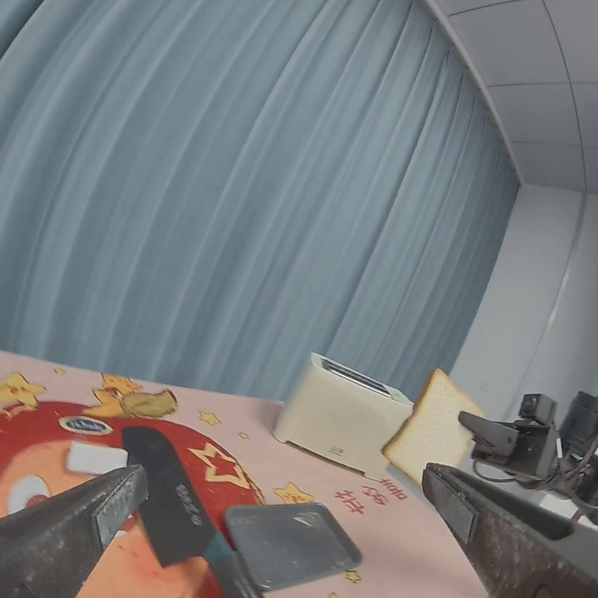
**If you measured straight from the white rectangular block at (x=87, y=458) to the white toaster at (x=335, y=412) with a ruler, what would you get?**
Roughly 0.388 m.

